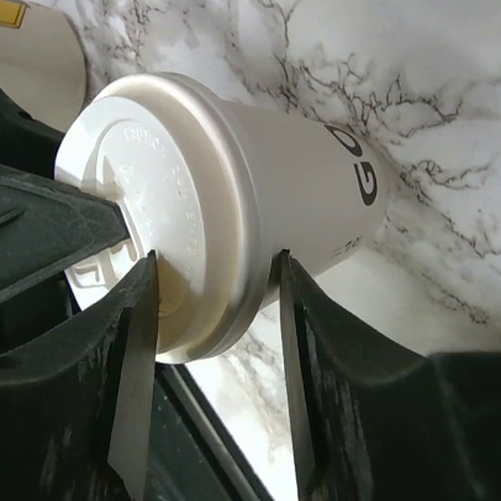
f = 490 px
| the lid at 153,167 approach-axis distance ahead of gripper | 12 mm. |
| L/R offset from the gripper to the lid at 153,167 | Left by 18 mm. |
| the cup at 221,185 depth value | 123 mm. |
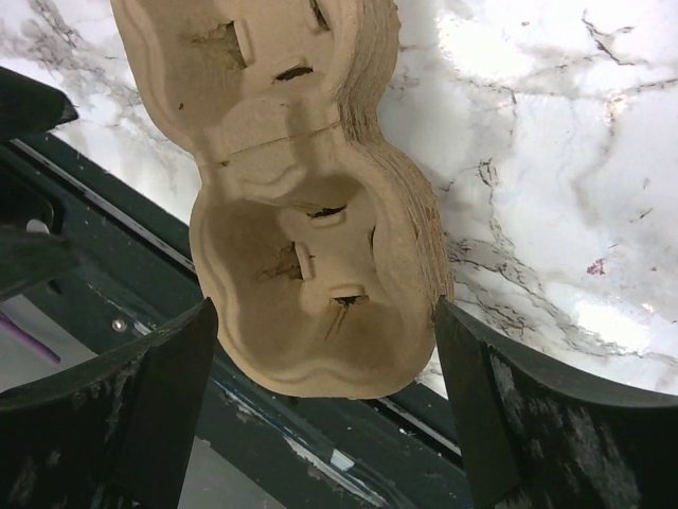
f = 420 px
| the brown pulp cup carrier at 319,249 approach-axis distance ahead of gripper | 55 mm. |
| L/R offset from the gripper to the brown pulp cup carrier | Left by 5 mm. |
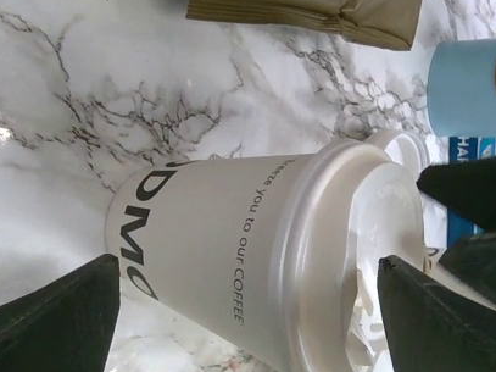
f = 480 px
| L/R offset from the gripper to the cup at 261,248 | Right by 4 mm. |
